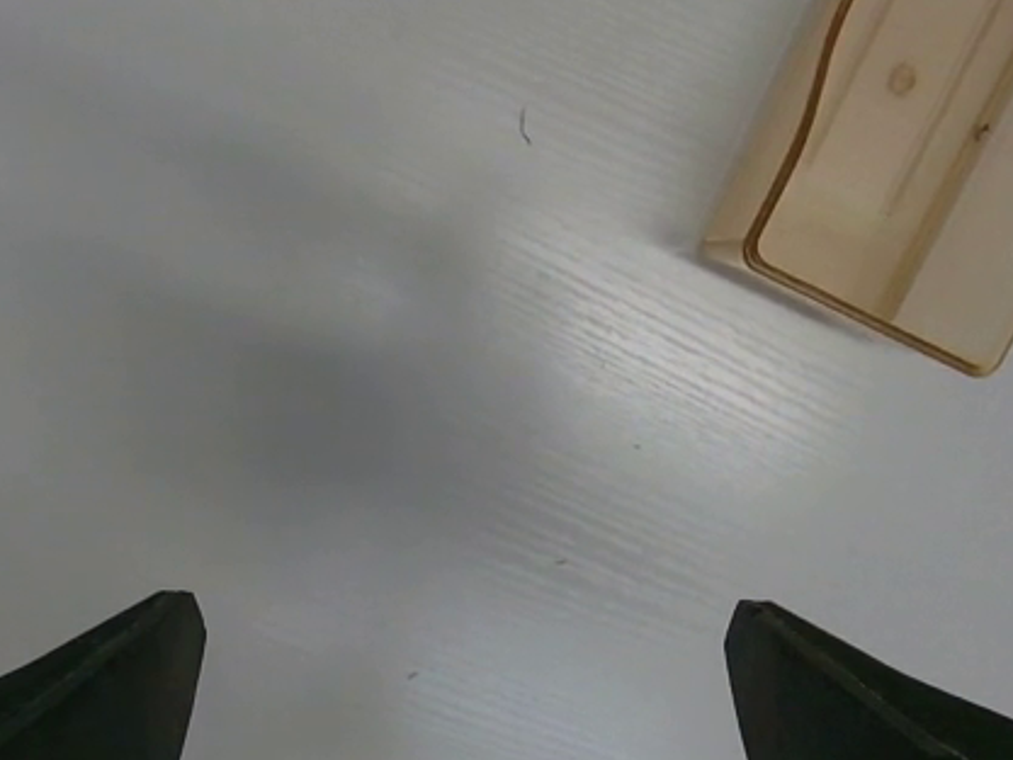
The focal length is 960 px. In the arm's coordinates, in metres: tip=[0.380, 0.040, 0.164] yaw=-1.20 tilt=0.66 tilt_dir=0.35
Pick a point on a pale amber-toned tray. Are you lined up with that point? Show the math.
Pale amber-toned tray: pixel (897, 183)
Where the gripper would land if it went straight down: (450, 444)
Offset right in the picture ≈ 0.146 m
Offset up in the picture ≈ 0.087 m
Picture right, in the arm's axes = (cos(yaw), sin(yaw)) = (cos(-1.20), sin(-1.20)) = (0.362, -0.932)
Picture up, in the arm's axes = (-sin(yaw), cos(yaw)) = (0.932, 0.362)
Move = offset right · picture right + offset up · picture up = 0.146 · (0.362, -0.932) + 0.087 · (0.932, 0.362) = (0.134, -0.105) m
Target = tip + move = (0.380, 0.040) + (0.134, -0.105) = (0.514, -0.065) m
Length of the move = √(0.134² + (-0.105)²) = 0.170 m
Lined up (within 0.02 m)? 0.170 ≥ 0.02, so no
